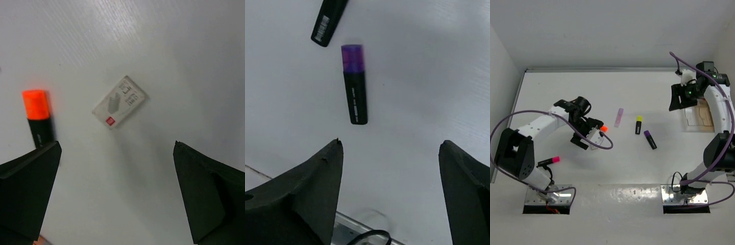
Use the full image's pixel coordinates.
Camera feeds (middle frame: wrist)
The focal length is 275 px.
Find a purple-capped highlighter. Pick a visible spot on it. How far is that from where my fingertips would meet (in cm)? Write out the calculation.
Where the fingertips would meet: pixel (390, 145), depth ≈ 14.9 cm
Purple-capped highlighter: pixel (355, 85), depth ≈ 34.5 cm
Ahead = object depth − fingertip depth = 34.5 − 14.9 = 19.6 cm
Right of the fingertips ≈ -4.9 cm
Down from the fingertips ≈ -4.7 cm
Straight-line distance = √(ahead² + right² + down²) = √(19.6² + (-4.9)² + (-4.7)²) = 20.7 cm
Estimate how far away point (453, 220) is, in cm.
11.7
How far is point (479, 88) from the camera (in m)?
0.322
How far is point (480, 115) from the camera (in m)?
0.333
